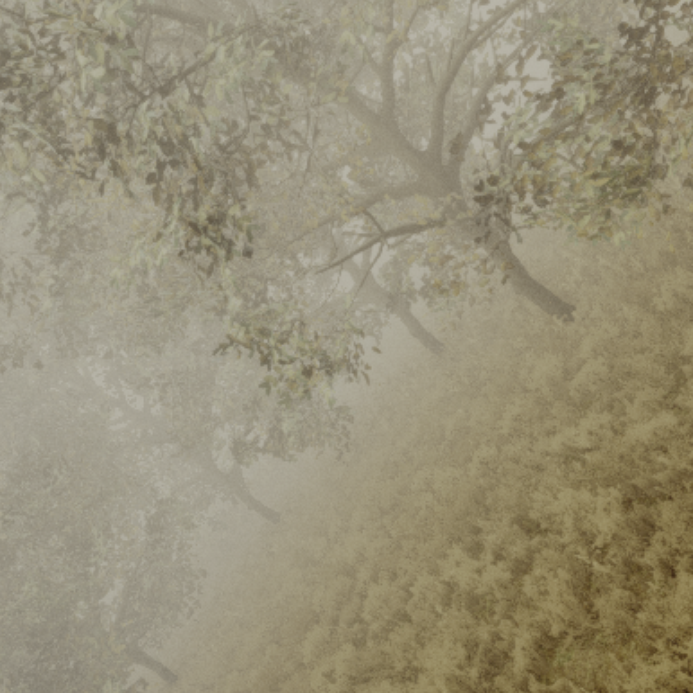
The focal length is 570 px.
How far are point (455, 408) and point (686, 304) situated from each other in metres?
5.80

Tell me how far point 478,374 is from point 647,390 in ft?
20.0

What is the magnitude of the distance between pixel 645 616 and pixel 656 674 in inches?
32.8

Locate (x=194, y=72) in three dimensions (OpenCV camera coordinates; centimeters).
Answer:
(-153, -279, 665)

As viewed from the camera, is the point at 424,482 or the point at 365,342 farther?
the point at 365,342

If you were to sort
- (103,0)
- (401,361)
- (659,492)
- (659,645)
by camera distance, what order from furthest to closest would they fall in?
(401,361), (103,0), (659,492), (659,645)

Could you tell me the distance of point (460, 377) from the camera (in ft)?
38.9

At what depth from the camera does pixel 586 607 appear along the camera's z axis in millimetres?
5048

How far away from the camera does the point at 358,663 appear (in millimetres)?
7661

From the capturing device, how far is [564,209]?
651 centimetres

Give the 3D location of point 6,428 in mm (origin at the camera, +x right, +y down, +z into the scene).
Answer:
(-8523, 2201, 15320)

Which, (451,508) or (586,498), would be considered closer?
(586,498)

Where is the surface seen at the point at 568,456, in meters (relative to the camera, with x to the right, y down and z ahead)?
(2.98, 1.49, 7.28)

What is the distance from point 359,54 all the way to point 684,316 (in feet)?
33.4

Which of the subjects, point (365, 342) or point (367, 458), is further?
point (365, 342)

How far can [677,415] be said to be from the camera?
18.0ft

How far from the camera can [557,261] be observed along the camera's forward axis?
1303 centimetres

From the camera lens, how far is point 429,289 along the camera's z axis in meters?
13.2

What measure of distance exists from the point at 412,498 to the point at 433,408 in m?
2.87

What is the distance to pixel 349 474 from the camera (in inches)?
597

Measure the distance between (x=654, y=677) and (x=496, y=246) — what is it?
17.8ft

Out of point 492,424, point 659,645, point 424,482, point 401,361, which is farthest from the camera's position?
point 401,361

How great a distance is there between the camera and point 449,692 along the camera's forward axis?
17.3 feet
